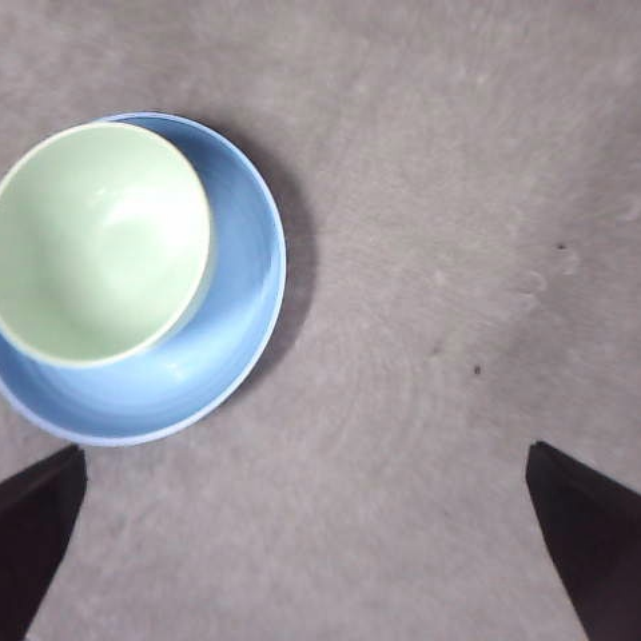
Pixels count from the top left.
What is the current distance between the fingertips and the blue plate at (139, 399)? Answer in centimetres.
About 25.5cm.
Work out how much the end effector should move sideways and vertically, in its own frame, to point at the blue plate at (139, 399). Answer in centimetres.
9.9cm to the left, 10.2cm down.
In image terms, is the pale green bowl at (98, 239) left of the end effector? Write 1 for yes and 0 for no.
1
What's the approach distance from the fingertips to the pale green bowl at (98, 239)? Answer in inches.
About 10.2in.
